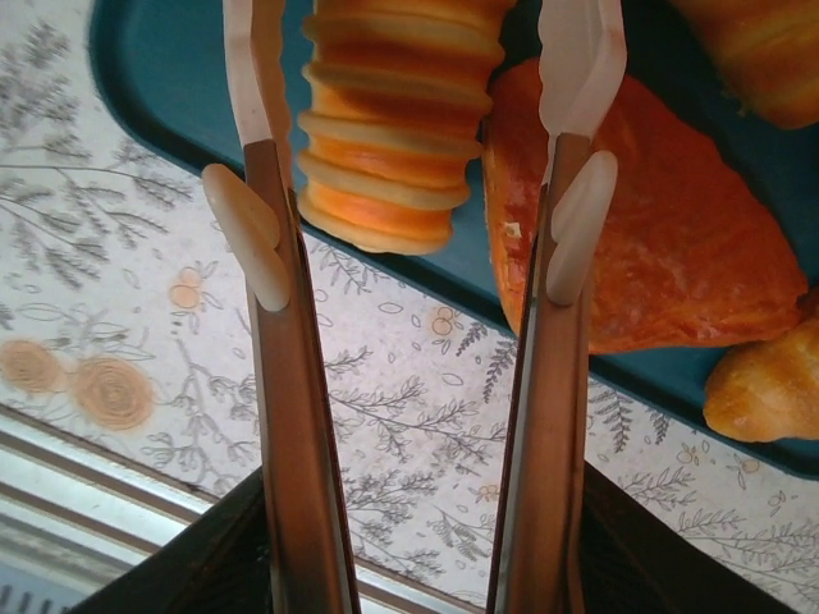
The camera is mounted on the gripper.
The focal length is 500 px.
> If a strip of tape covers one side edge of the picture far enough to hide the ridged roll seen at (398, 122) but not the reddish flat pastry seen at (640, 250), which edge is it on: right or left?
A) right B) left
B) left
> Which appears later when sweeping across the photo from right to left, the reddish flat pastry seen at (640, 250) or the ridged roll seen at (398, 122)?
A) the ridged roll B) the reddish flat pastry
A) the ridged roll
